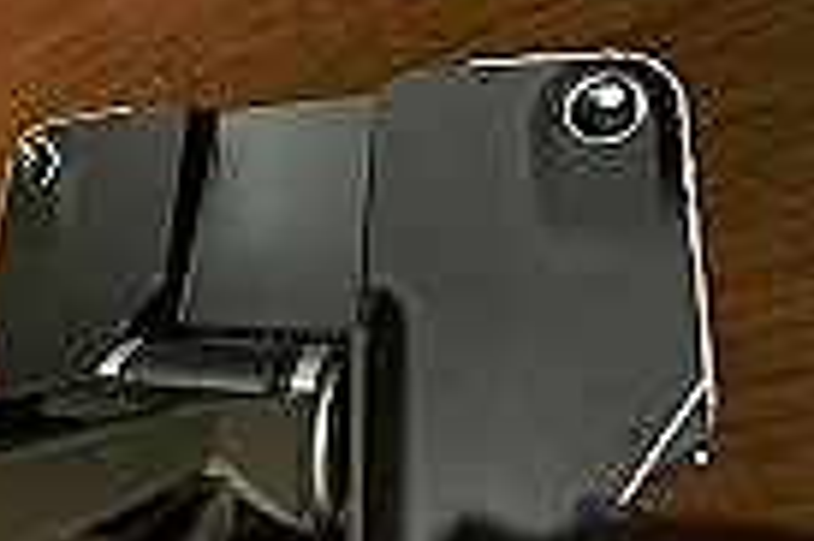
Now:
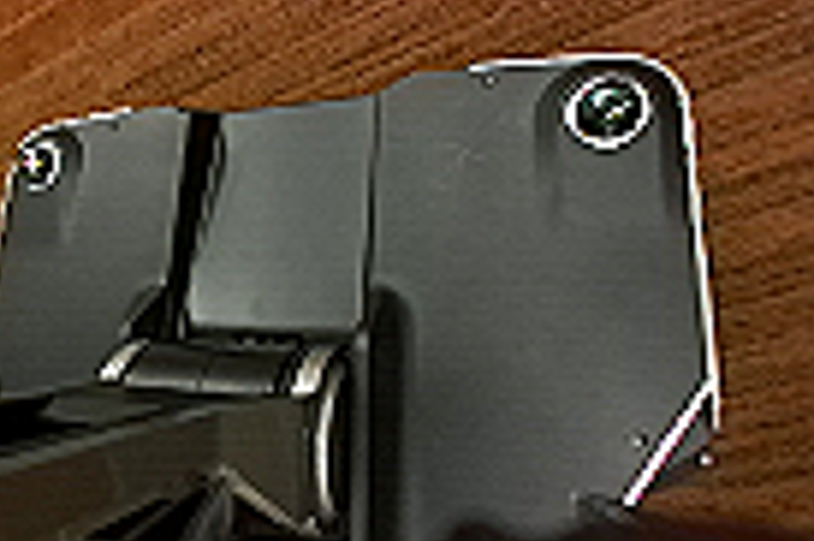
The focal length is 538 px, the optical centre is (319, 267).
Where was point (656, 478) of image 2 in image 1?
[650, 477]
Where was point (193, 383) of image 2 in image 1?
[191, 379]
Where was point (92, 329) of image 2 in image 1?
[89, 327]
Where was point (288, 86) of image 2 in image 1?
[285, 84]
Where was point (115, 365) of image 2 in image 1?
[115, 359]
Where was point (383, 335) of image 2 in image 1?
[382, 335]
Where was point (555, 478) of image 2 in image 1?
[550, 474]
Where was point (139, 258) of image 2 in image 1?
[137, 255]
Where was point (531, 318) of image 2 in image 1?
[527, 315]
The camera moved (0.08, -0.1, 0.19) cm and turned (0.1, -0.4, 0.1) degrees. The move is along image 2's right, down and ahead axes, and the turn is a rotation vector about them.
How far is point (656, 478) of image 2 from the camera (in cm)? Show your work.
In image 1: (650, 477)
Lens distortion: small
Corrected for the turn = (650, 477) rotated by (-0.1, 0.4, -0.1) degrees = (656, 478)
Disparity in x = 656 − 656 = 0 px, too small to triangulate
Estimated depth ≈ 34.7 cm
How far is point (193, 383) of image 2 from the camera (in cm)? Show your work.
In image 1: (191, 379)
Lens distortion: small
Corrected for the turn = (191, 379) rotated by (-0.1, 0.4, -0.1) degrees = (195, 380)
Disparity in y = 380 − 383 = -3 px, too small to triangulate
Estimated depth ≈ 33.9 cm
